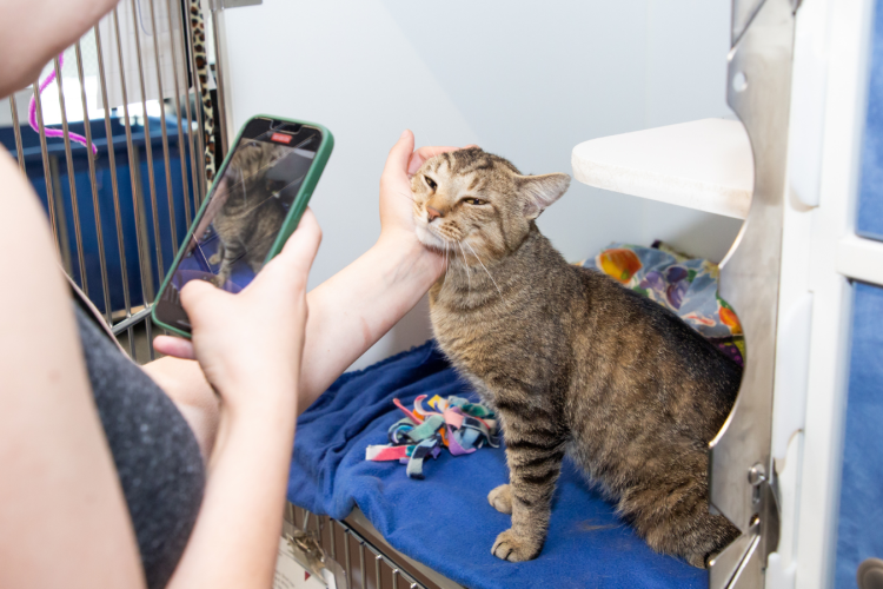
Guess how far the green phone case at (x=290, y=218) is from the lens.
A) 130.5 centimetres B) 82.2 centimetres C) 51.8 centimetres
C)
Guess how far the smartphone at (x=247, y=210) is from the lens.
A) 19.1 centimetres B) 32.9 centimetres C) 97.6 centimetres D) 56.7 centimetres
D)
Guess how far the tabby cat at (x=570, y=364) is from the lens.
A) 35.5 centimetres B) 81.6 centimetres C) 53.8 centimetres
B)
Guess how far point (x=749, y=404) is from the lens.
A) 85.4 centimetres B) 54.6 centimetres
B)
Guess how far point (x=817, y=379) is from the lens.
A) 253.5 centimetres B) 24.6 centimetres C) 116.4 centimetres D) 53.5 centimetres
D)
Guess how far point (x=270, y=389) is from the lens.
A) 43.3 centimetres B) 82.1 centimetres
A)
